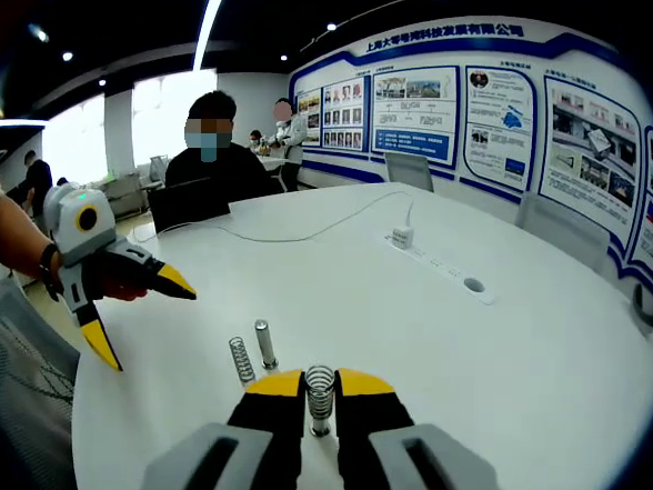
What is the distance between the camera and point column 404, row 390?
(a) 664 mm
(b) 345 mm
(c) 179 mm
c

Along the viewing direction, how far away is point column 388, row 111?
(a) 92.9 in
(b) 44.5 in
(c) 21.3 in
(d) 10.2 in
a

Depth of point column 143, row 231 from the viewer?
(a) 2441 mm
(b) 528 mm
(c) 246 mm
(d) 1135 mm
b

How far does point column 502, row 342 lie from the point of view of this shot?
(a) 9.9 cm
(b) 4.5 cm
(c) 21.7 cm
c

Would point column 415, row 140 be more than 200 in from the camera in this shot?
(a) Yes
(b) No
b

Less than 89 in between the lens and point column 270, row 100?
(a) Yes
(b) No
b

